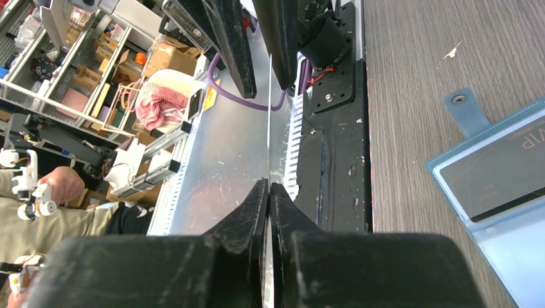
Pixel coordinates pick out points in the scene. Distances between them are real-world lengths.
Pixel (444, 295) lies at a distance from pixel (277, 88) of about 50.7 cm.
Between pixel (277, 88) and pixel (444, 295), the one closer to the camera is pixel (444, 295).
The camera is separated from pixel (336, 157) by 35.4 cm.
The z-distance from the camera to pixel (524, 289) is 18.0 cm.
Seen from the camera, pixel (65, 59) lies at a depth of 330.0 cm.
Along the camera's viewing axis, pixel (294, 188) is 38.3 cm out.
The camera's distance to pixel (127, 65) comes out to 379.0 cm.
